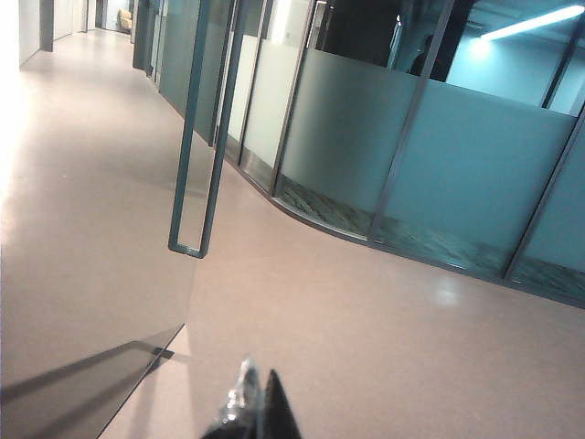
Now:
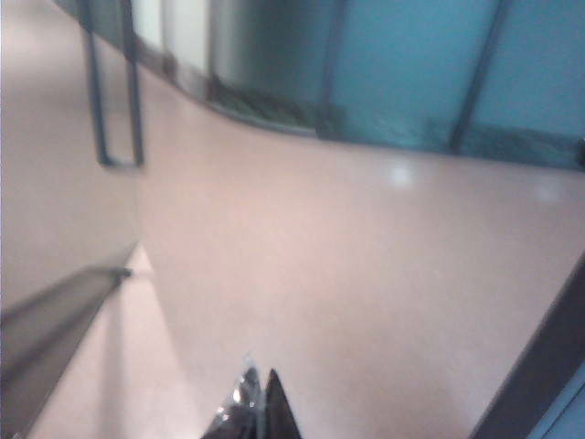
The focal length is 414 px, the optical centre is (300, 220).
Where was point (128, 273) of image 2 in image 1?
[168, 356]
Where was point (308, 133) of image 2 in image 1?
[360, 239]
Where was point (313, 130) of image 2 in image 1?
[365, 237]
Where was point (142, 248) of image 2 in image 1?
[186, 332]
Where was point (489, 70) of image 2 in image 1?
[548, 208]
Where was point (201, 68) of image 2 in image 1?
[271, 164]
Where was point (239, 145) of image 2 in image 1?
[292, 240]
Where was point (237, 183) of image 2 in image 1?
[284, 277]
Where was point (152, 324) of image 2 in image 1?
[178, 411]
